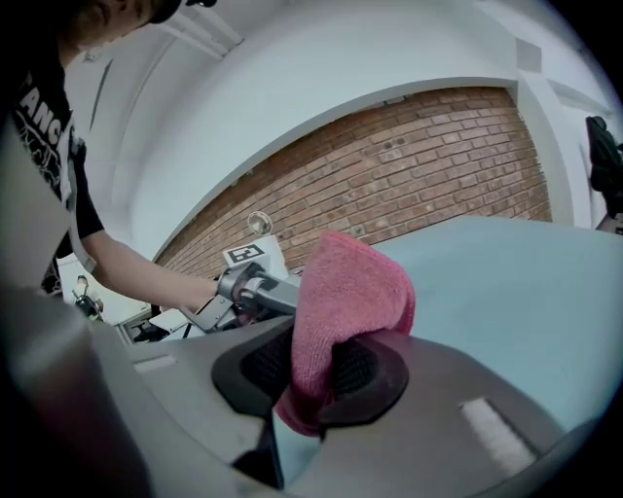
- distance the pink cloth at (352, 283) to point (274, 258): 58.4cm
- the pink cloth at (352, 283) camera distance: 8.9cm
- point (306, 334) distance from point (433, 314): 18.2cm
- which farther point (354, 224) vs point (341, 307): point (354, 224)
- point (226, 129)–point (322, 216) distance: 82.3cm
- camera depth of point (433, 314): 15.2cm
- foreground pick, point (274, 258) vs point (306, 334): point (306, 334)
